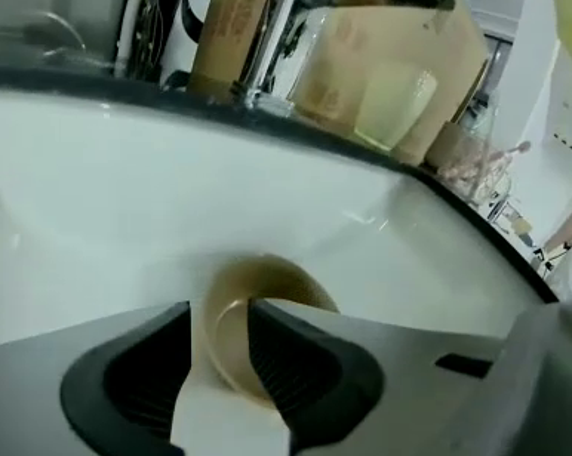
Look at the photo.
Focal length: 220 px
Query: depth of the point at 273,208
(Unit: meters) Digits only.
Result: 0.191
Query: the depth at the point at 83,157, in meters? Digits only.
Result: 0.088
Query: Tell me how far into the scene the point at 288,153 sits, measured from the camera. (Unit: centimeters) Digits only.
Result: 16.1
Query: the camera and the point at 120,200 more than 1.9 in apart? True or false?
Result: true
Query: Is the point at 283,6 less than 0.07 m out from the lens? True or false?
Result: false
